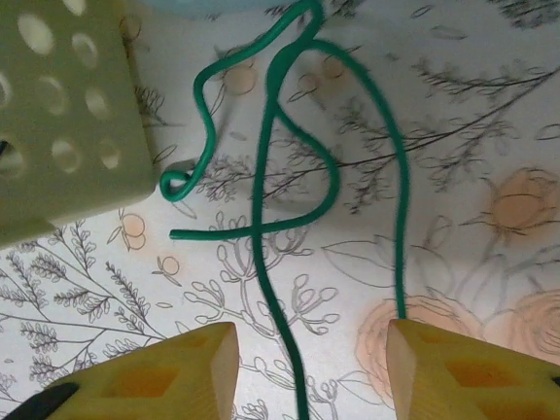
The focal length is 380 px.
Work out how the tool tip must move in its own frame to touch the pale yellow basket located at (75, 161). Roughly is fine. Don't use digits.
Six centimetres left, four centimetres up and two centimetres forward.
